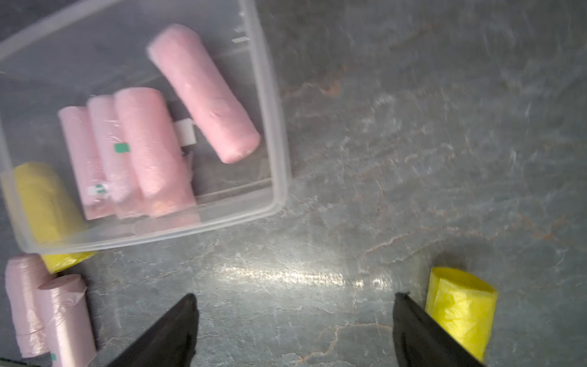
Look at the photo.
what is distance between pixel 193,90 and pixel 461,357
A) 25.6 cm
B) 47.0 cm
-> A
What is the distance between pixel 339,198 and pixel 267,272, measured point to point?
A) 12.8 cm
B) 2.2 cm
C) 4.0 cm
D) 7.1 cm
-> A
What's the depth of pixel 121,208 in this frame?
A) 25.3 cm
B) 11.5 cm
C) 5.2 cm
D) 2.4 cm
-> A
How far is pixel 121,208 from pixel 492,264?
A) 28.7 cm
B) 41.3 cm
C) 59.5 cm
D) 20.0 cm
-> B
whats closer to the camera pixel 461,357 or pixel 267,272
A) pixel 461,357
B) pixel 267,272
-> A
